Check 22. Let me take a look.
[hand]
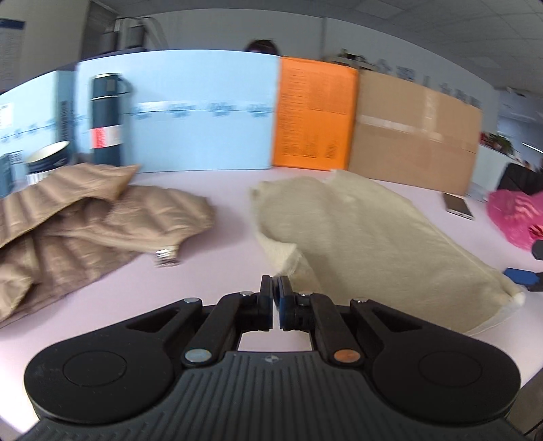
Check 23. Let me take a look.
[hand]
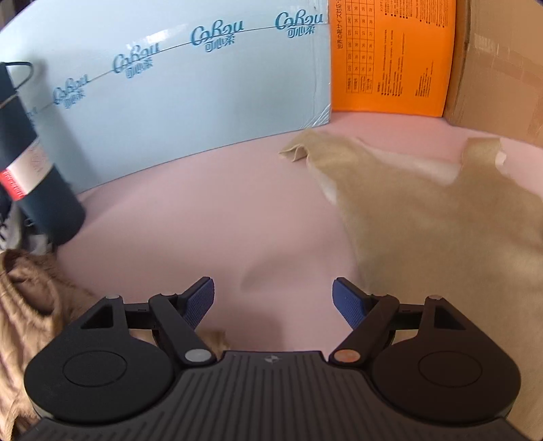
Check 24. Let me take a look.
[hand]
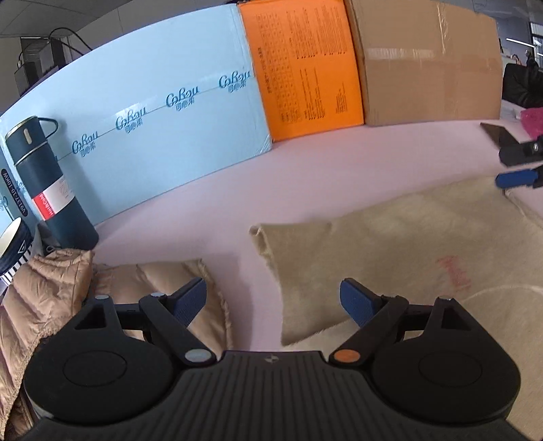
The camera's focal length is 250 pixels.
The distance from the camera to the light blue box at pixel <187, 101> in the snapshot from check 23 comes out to twenty-six centimetres.
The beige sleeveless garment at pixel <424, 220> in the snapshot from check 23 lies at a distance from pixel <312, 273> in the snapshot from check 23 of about ten centimetres.
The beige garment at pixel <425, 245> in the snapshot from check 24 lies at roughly nineteen centimetres from the camera.
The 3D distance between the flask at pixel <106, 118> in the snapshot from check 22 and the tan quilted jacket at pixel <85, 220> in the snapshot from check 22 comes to twenty-four centimetres.
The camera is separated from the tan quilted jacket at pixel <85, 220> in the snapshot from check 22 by twenty-five centimetres.
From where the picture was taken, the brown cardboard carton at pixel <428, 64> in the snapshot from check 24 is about thirty-five centimetres away.
